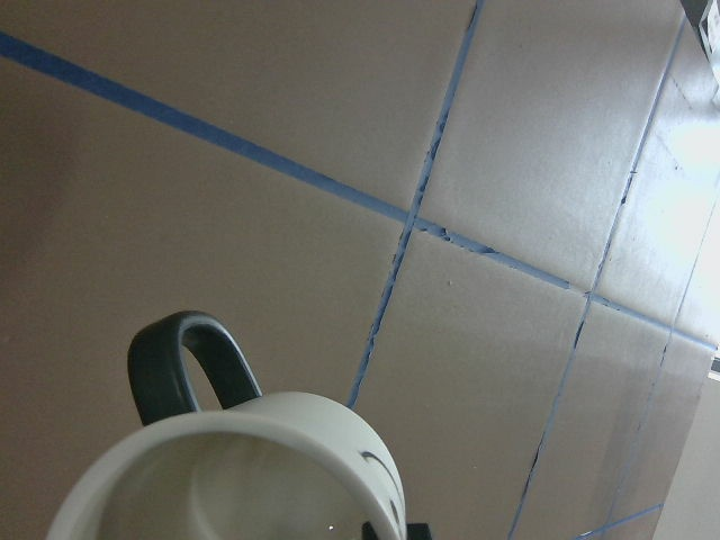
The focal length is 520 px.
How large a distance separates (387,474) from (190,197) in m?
0.221

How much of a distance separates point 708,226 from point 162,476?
1.092 metres

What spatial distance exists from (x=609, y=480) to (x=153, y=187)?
96.7cm

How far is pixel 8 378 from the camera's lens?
270 millimetres

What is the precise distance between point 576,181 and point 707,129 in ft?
1.355

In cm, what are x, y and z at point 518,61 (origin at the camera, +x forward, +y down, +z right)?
(48.3, -19.6, 14.6)

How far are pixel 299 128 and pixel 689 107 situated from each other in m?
0.697

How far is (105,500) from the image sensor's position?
0.124 meters

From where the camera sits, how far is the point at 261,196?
0.342m

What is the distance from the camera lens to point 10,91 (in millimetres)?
243

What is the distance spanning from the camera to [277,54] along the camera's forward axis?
32.5 cm

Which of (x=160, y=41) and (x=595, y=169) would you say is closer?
(x=160, y=41)

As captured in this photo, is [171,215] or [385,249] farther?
[385,249]

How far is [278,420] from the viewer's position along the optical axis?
0.123m

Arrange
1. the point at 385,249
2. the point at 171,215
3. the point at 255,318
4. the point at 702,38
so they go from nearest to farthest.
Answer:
the point at 171,215 → the point at 255,318 → the point at 385,249 → the point at 702,38

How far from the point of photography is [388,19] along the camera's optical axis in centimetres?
37.5

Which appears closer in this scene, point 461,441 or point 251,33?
point 251,33

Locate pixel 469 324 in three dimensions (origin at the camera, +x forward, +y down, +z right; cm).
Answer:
(53.5, 5.4, 11.2)

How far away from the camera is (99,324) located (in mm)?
294

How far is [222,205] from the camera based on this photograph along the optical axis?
12.84 inches

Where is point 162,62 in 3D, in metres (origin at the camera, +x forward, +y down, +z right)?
(0.283, -0.114, -0.107)

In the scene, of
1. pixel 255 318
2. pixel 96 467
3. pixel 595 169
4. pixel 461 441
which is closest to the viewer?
pixel 96 467

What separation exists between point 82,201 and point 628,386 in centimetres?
89.6
